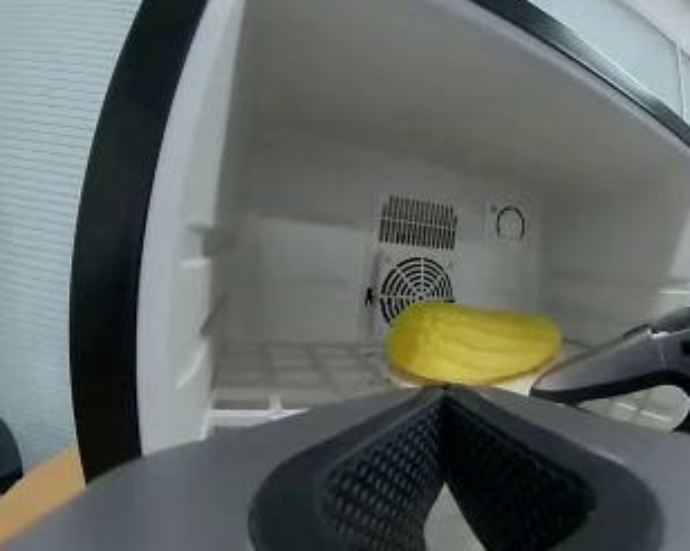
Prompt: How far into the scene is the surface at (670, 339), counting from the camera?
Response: 11.0cm.

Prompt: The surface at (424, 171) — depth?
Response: 32.2cm.

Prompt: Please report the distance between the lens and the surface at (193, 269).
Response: 12.3cm.

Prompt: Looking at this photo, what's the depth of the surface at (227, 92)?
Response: 11.1cm.

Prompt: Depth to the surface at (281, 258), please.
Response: 29.9cm.

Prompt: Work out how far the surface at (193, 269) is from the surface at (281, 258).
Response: 17.7cm.

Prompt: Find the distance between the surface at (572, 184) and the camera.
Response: 29.6cm.

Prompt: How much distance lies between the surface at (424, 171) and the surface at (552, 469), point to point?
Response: 30.3cm.

